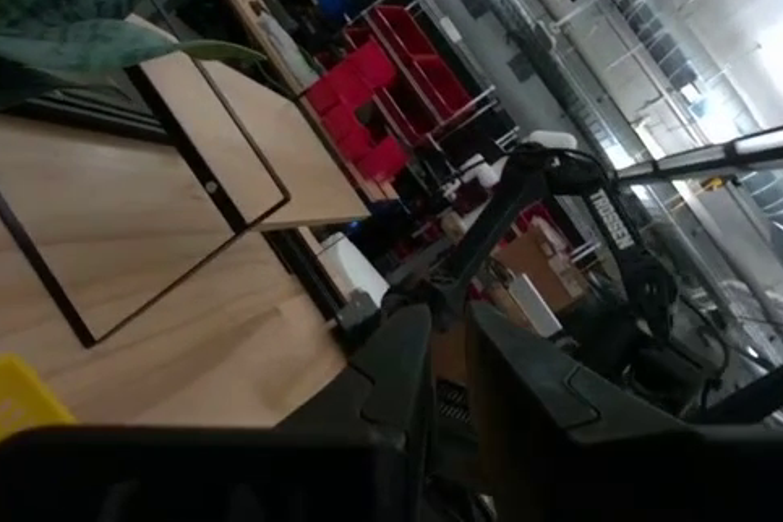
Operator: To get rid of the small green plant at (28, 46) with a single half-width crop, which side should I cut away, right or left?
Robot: Left.
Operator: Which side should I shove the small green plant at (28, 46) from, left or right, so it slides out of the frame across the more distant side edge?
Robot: Left.
